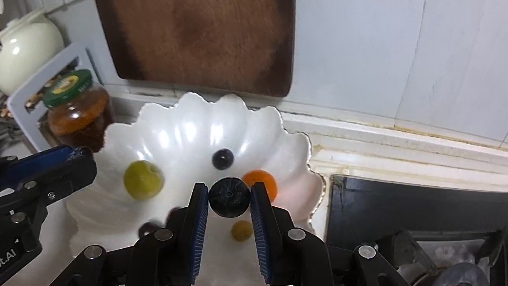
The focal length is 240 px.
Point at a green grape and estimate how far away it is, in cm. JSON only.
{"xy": [143, 179], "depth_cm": 26.4}
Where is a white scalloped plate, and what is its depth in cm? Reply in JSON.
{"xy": [181, 137], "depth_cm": 33.8}
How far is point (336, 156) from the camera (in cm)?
31.3
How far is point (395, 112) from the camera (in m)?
0.264
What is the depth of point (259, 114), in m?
0.309
